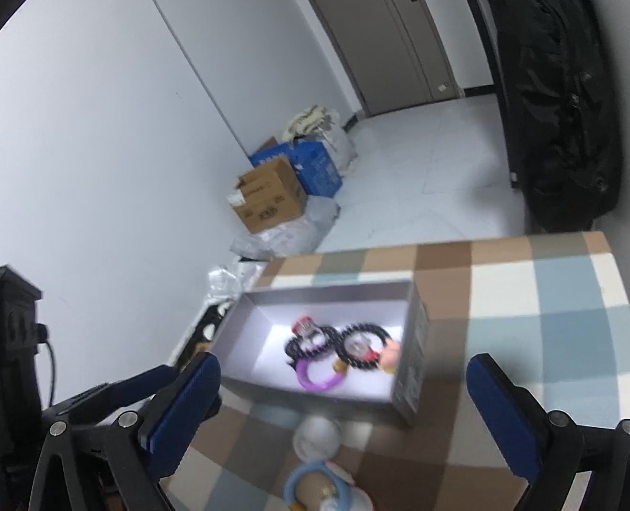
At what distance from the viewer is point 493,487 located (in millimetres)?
115

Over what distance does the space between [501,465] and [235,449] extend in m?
0.22

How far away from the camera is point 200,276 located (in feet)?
3.69

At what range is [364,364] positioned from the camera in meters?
0.23

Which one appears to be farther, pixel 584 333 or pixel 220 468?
pixel 220 468

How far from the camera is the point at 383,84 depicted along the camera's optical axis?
2.09 meters

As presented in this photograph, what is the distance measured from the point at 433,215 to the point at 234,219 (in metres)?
0.83

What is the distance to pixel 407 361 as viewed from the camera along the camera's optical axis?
0.580 feet

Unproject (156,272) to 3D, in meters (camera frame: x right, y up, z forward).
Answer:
(-0.583, -0.057, 0.975)

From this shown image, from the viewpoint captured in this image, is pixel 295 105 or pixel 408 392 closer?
pixel 408 392

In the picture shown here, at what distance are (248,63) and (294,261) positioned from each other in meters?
1.48

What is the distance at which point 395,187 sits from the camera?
1.27 m

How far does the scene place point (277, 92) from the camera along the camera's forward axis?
1.56 metres

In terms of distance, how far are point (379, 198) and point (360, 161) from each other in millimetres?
514

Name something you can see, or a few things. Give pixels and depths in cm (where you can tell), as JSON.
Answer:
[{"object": "disc", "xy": [317, 437], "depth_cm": 20.5}, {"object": "bracelets", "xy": [313, 344]}, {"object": "box", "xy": [317, 396], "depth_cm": 17.4}]

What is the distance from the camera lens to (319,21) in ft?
5.99

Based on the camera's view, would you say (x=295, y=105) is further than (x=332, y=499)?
Yes

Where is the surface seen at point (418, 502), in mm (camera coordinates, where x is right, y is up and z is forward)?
(63, -160, 132)
